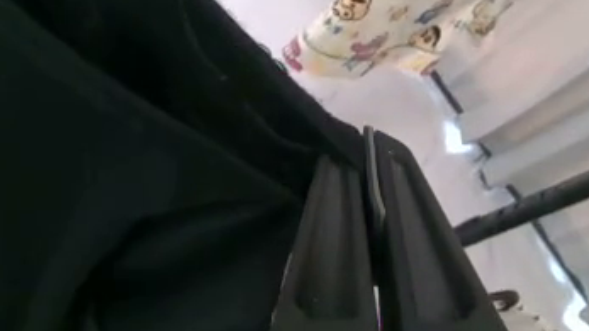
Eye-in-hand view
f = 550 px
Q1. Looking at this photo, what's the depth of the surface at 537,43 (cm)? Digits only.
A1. 138.7

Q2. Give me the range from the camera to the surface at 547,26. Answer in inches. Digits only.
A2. 53.0

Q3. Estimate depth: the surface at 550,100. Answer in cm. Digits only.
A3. 136.3

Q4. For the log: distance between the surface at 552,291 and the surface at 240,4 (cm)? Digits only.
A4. 117.0

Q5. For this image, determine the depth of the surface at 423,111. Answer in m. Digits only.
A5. 1.553

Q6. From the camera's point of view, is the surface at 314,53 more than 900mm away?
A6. No

